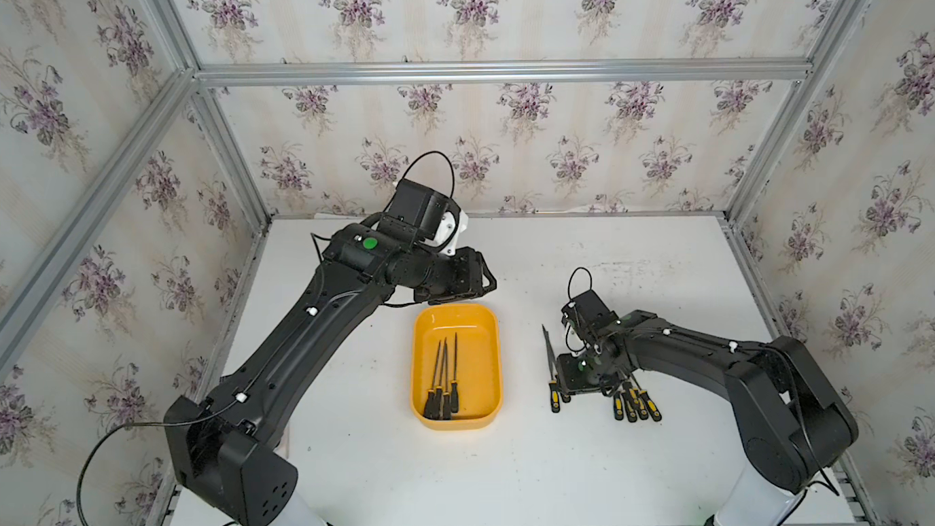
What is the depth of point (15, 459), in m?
0.615
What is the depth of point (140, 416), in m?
0.837
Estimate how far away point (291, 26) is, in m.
0.919
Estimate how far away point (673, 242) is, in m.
1.191
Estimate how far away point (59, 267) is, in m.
0.632
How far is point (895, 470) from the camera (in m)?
0.814
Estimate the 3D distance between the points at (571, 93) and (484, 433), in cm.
70.2
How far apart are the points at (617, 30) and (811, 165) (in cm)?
48.7
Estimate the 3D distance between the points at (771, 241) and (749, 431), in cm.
79.5
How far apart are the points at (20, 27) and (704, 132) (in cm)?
118.3
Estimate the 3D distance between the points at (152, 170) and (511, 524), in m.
0.862
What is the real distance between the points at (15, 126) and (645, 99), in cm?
103.7
